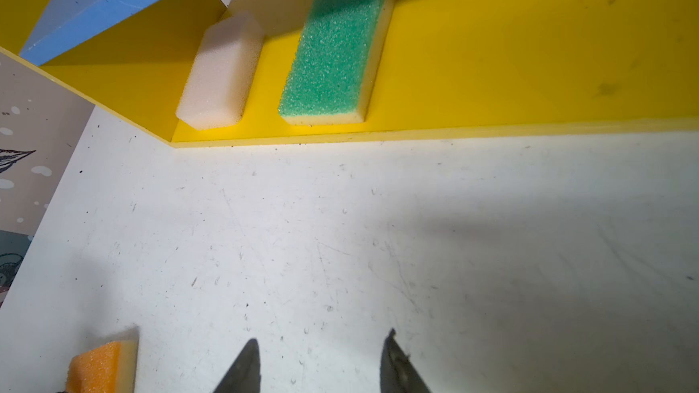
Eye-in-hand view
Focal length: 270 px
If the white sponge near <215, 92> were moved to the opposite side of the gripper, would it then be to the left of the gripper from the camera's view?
no
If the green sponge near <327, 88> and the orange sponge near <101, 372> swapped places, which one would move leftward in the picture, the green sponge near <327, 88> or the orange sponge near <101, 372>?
the green sponge
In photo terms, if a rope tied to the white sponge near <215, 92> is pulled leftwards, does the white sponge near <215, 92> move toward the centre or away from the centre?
away from the centre
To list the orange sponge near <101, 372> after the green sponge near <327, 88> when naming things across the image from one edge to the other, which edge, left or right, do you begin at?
right
